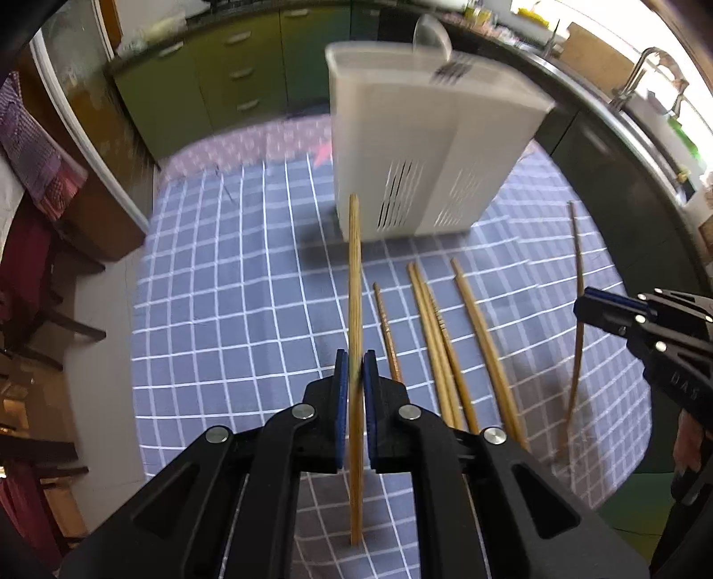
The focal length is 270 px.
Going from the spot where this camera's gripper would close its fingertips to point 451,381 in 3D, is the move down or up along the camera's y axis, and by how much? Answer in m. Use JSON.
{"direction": "down", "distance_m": 0.036}

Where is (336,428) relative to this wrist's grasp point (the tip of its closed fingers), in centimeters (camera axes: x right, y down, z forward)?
(-0.5, 0.5, -5.8)

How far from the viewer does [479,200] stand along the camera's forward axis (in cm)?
20.9

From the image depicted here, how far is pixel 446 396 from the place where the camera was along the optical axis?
195mm

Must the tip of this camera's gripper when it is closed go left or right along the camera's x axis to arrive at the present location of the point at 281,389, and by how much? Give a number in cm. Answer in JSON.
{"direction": "left", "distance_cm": 5.5}

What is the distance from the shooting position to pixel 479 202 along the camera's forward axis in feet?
0.700

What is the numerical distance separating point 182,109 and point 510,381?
1720 mm

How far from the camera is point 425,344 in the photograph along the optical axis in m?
0.214

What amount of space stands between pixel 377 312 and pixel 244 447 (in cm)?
17.0

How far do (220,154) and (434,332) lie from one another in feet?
1.092

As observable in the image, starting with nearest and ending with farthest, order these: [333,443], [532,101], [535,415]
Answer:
[333,443] → [532,101] → [535,415]

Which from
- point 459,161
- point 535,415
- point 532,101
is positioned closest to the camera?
point 532,101

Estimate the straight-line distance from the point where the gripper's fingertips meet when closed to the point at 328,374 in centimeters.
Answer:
7.6

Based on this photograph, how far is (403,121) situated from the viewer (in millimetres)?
129

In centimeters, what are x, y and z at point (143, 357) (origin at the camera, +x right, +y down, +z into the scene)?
(-19.6, 6.2, 19.4)

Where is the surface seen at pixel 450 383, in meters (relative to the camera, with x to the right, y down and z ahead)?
(0.076, 0.073, 0.198)

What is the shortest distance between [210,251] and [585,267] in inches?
17.19

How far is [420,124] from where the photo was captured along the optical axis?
13.1cm

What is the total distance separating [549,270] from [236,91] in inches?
64.44

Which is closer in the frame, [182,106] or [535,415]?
[535,415]

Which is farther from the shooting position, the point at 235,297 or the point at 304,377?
the point at 235,297

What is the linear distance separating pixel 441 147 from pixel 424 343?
0.484 ft

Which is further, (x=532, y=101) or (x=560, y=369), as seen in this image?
(x=560, y=369)

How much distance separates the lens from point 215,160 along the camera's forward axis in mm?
293

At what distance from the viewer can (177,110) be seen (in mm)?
1006

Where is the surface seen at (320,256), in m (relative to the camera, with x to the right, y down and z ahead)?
(-0.030, -0.031, 0.241)

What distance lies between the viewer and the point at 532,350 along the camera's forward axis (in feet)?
0.701
